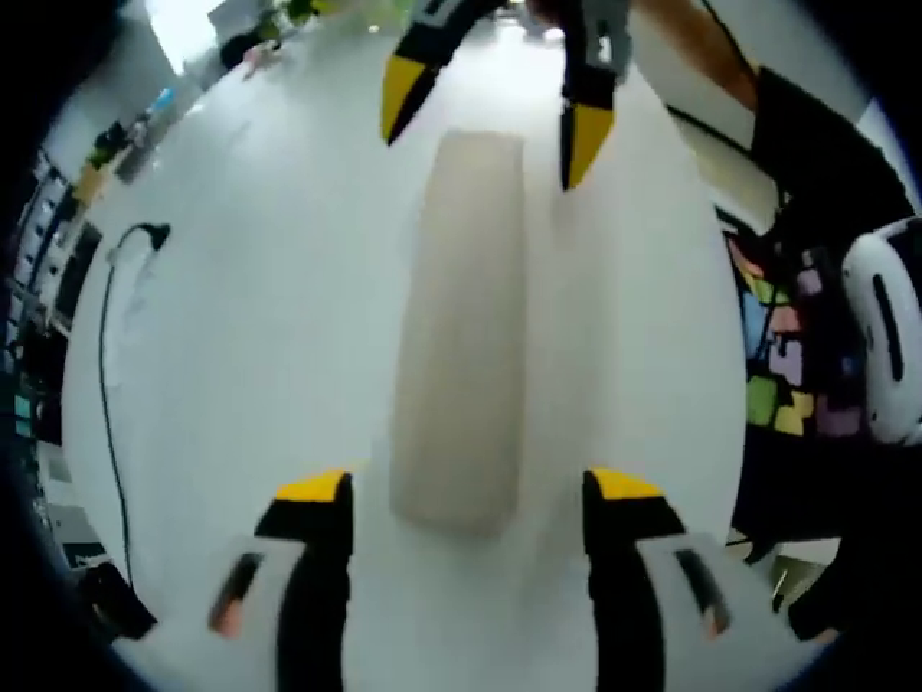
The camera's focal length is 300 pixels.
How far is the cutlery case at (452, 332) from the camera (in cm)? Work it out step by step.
True size ≈ 6.5 cm
Endpoints: (403, 330), (524, 336)
Size in the image = √((524 − 403)² + (336 − 330)²) = 121 px
Depth = focal length × true size ÷ size in the image = 300 × 6.5 ÷ 121 = 16.1 cm
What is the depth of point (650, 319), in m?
0.162
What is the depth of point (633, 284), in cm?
16.8
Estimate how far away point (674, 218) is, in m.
0.185
